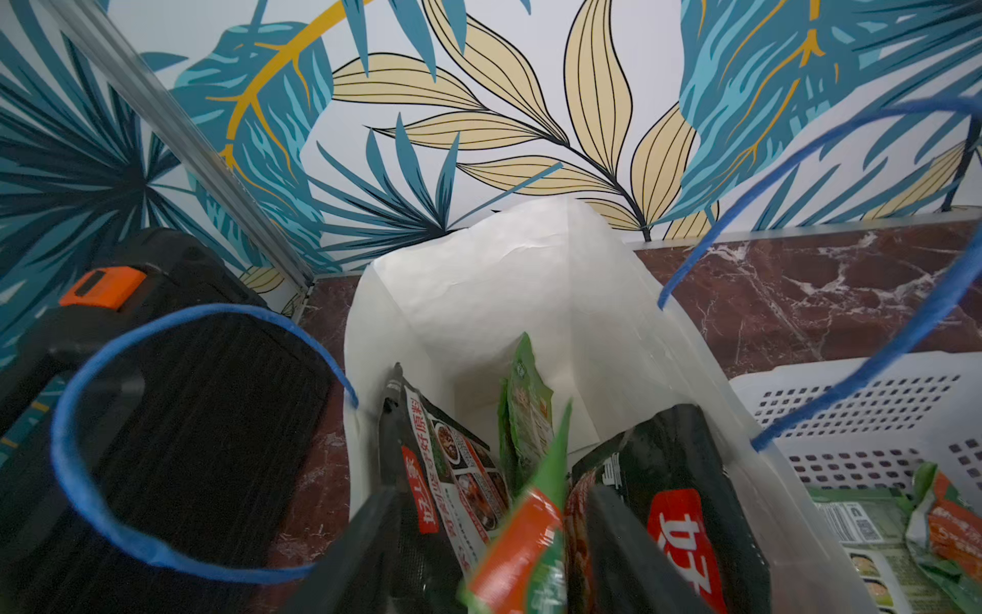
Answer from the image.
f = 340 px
- Depth of the bag at column 537, row 271 from the viewer? Tell me briefly.
- It's 303 mm away.
- Would moving the gripper 30 mm in its pointing direction leave it still before the red logo at column 421, row 493? (Y/N)
- Y
- left or right for the red logo at column 421, row 493
Tell me briefly.
- Left, I think.
- In the photo, does the bag at column 537, row 271 appear to the left of the hand? (Y/N)
- N
